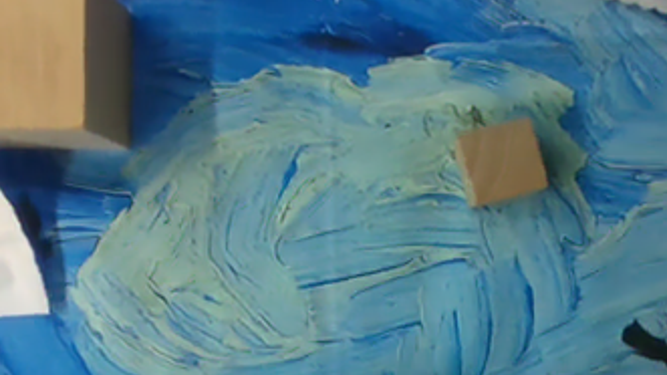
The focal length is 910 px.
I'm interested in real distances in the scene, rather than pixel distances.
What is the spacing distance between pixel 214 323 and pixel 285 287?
0.034m

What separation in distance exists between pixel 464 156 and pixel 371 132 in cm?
4.8

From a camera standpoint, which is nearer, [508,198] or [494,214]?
[508,198]

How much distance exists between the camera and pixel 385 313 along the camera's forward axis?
0.386 m

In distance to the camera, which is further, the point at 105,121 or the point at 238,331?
the point at 238,331

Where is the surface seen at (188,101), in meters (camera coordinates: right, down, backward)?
(-0.063, -0.037, -0.397)

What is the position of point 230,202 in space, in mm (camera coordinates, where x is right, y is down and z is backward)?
(-44, 7, -393)

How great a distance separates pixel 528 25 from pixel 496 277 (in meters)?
0.108

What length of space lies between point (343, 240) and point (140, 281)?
0.295 ft

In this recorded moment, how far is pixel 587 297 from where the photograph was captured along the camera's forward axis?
383 mm

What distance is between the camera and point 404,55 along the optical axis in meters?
0.395

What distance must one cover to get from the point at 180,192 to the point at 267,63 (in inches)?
2.65

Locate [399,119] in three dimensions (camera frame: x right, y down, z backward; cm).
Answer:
(2.9, -2.9, -39.3)

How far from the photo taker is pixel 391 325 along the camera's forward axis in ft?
1.266

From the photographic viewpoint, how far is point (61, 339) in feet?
1.287

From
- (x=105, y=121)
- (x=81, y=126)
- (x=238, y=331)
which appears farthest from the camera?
(x=238, y=331)

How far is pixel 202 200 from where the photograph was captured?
39.4cm

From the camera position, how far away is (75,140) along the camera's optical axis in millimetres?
369

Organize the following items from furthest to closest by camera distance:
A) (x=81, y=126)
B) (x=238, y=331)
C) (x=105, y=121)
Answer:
1. (x=238, y=331)
2. (x=105, y=121)
3. (x=81, y=126)

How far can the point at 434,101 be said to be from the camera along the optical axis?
39.3 centimetres

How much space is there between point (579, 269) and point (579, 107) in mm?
68

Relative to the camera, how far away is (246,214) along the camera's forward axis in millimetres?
393

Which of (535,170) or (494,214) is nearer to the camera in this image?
(535,170)
